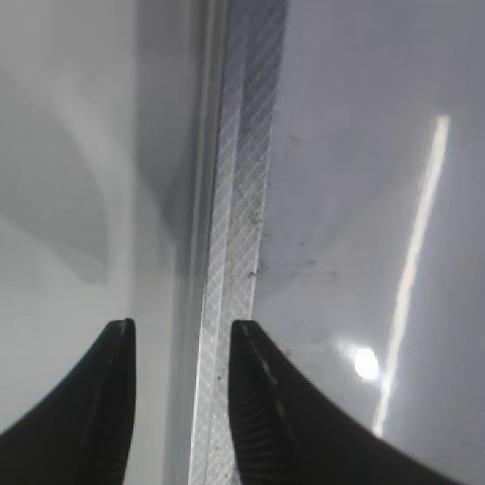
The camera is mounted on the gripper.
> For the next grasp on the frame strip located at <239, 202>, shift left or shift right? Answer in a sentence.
For alignment with the frame strip located at <239, 202>, the direction of travel is right.
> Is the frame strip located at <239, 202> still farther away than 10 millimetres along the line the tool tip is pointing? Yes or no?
yes
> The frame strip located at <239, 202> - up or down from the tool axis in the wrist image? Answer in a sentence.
From the wrist cam's viewpoint, getting the tool on the frame strip located at <239, 202> means going up.
